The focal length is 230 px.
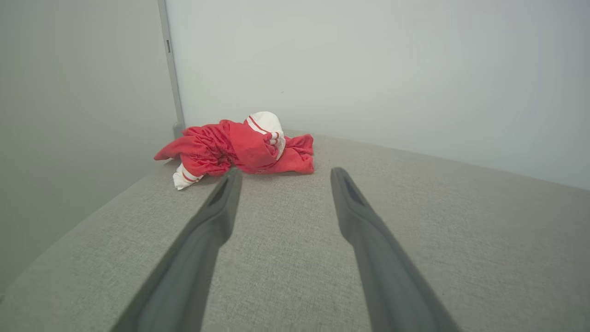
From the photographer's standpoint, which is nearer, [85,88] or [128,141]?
[85,88]

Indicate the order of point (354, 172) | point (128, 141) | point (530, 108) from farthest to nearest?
1. point (128, 141)
2. point (530, 108)
3. point (354, 172)

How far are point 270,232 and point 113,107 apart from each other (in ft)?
2.00

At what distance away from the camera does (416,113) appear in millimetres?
596

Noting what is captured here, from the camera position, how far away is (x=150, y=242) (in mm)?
246

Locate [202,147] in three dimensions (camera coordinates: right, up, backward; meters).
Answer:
(-0.130, 0.015, -0.324)

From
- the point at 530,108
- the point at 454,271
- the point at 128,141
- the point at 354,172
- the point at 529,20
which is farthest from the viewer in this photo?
the point at 128,141

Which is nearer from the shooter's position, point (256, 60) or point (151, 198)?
point (151, 198)

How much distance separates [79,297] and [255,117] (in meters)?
0.34

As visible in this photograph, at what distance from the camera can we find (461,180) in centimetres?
37.2

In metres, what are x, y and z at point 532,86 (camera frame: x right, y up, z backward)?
(0.557, 0.166, -0.492)

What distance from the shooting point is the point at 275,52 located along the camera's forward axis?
648mm

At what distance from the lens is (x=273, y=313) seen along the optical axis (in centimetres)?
19.1

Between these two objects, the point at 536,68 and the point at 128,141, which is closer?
the point at 536,68

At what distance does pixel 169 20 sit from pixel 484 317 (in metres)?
0.96

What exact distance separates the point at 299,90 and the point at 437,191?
0.46 metres

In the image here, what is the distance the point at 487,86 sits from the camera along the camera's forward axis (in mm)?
522

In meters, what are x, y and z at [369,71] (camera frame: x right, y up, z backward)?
(0.202, 0.229, -0.590)

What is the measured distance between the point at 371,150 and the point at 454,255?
0.842ft

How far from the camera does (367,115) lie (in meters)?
0.64

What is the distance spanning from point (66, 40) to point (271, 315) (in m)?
0.66

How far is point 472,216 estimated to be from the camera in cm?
29.3

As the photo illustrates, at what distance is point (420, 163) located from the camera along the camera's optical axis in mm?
427
